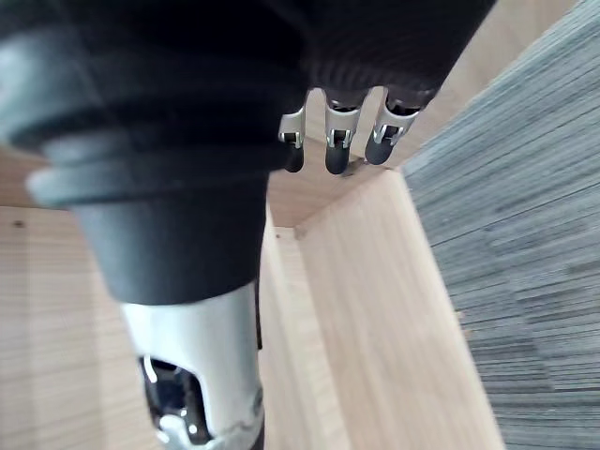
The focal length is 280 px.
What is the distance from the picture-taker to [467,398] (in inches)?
21.49

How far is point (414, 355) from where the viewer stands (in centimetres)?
62.4

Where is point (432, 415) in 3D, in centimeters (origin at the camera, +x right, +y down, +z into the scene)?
(29.6, 37.7, 59.1)

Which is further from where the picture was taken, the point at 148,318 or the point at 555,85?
the point at 555,85

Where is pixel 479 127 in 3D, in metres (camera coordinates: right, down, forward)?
(0.399, -0.233, 0.597)

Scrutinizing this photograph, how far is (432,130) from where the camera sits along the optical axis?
2.078ft

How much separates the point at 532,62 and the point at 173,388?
765 mm

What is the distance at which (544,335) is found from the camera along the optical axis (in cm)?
50.6

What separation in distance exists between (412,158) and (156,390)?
0.761 metres

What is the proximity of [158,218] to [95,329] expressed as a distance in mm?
561

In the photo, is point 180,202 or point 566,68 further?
point 566,68

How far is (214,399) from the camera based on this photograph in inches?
2.38

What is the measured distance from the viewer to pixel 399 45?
69mm

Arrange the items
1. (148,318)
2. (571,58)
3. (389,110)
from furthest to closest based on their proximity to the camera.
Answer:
(571,58)
(389,110)
(148,318)

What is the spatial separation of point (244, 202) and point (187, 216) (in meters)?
0.013

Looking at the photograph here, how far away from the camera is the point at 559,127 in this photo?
0.497m

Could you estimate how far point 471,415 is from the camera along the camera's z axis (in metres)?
0.542

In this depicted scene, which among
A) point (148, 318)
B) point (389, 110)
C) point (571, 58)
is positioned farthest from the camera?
point (571, 58)

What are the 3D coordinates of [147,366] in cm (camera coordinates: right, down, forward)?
(-3.1, 2.8, 6.2)

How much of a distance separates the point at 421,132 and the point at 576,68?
0.268 metres

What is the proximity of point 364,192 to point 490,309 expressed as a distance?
37.4 cm

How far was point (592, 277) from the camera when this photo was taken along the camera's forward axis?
460mm

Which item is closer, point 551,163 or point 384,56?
point 384,56
